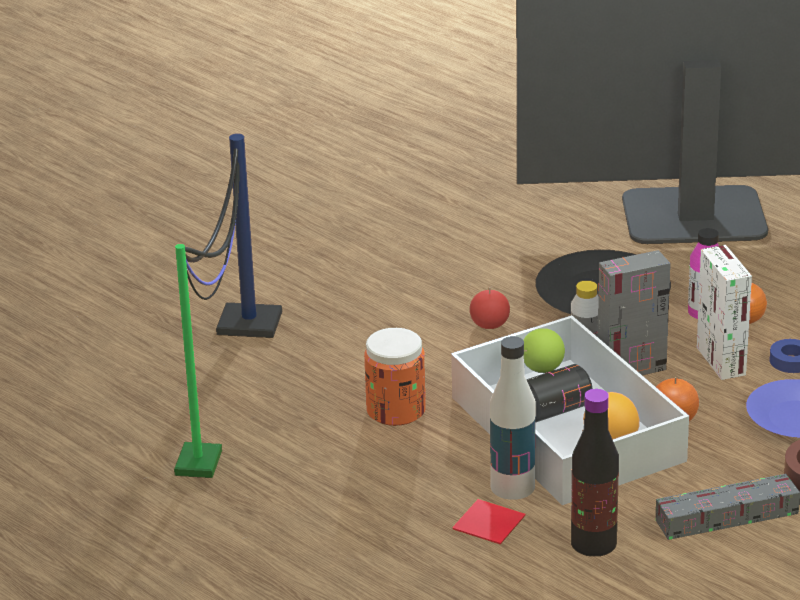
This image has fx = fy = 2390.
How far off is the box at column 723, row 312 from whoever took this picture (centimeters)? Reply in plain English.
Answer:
Approximately 339 cm.
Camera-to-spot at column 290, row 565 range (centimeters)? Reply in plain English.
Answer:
310 cm or so.
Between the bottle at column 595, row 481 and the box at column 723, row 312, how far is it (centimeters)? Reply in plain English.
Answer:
roughly 46 cm
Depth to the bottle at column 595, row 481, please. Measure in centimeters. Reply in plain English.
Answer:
304 cm from the camera.
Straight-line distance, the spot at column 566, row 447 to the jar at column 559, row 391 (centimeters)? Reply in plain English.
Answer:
Looks like 8 cm.
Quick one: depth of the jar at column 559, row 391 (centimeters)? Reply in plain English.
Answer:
The depth is 333 cm.
